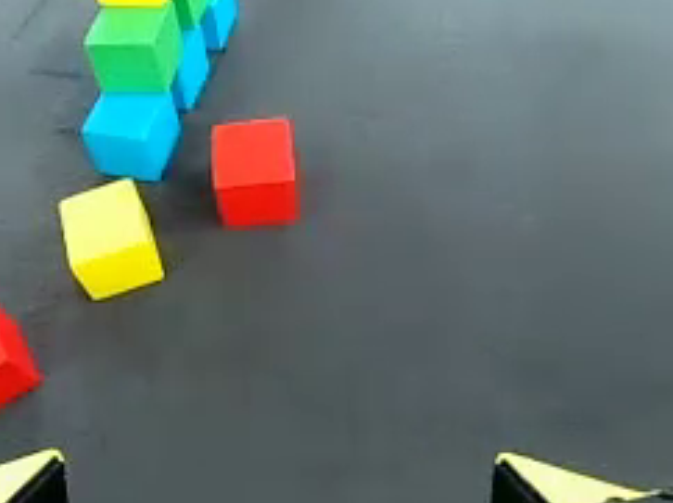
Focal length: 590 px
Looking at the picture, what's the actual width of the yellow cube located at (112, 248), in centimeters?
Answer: 3 centimeters
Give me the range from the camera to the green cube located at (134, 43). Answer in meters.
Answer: 0.21 meters
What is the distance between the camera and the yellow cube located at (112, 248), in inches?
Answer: 8 inches
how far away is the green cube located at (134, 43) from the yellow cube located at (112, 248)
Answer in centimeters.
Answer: 8 centimeters
